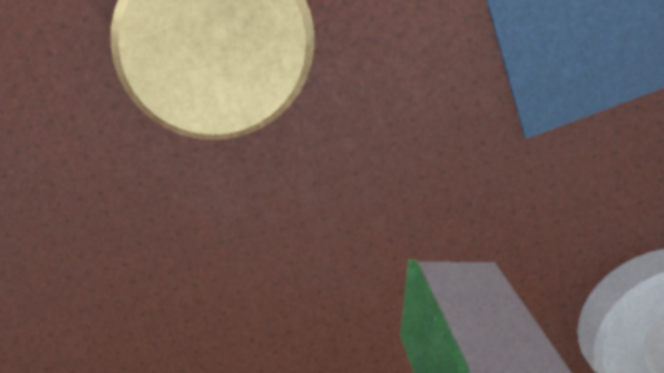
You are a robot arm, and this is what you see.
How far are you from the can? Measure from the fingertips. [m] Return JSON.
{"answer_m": 0.164}
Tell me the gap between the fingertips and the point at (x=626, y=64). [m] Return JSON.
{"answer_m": 0.276}
